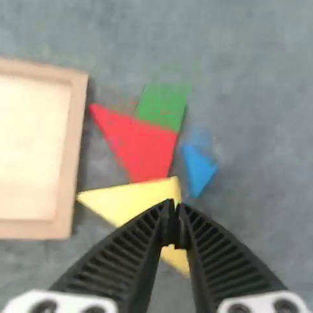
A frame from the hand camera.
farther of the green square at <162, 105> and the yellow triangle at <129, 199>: The green square.
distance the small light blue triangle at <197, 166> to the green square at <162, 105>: 2 inches.
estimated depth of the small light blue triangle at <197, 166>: 9 inches.
